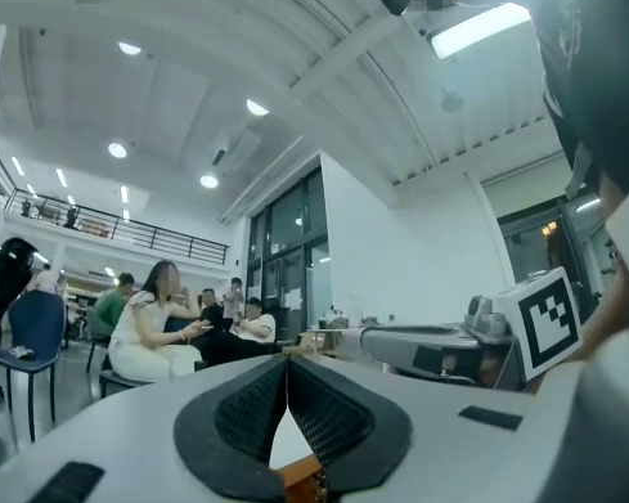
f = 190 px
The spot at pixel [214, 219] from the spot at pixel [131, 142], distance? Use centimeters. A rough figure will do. Around 384 cm
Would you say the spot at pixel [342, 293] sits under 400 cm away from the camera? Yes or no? Yes
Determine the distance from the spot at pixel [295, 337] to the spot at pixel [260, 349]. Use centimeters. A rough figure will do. Around 234 cm
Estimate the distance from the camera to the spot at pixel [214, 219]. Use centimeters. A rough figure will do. Around 667 cm
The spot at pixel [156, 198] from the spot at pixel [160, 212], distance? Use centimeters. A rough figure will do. Around 51 cm
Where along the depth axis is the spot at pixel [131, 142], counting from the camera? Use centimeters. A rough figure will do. Around 358 cm
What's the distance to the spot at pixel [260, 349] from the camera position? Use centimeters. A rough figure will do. Around 164 cm
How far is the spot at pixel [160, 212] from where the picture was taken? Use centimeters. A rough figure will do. Around 514 cm
